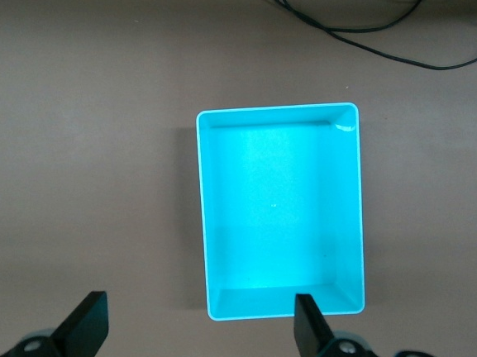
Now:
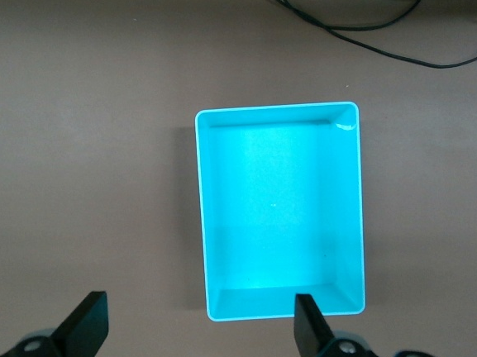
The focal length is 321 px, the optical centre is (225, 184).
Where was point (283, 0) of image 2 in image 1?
[283, 2]
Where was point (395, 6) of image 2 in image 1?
[395, 8]
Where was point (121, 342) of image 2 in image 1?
[122, 342]
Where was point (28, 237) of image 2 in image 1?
[29, 237]
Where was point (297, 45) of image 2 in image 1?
[297, 46]
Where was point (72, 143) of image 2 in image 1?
[73, 143]
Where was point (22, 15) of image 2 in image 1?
[25, 16]
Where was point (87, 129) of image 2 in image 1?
[88, 129]
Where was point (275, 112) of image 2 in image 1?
[276, 113]
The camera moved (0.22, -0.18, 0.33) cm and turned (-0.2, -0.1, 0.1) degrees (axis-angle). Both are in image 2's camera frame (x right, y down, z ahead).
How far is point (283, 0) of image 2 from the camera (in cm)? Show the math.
Match in image 1: (283, 2)
Lens distortion: small
With the camera's turn undone = (283, 2) rotated by (0.2, 0.1, -0.1) degrees = (283, 0)
Shift in x = 283 - 283 = 0 px, too small to triangulate
Estimated depth ≈ 55.4 cm
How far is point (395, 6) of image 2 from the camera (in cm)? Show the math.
Match in image 1: (395, 8)
Lens distortion: small
With the camera's turn undone = (395, 8) rotated by (0.2, 0.1, -0.1) degrees = (396, 6)
Shift in x = 396 - 395 = 1 px, too small to triangulate
Estimated depth ≈ 55.2 cm
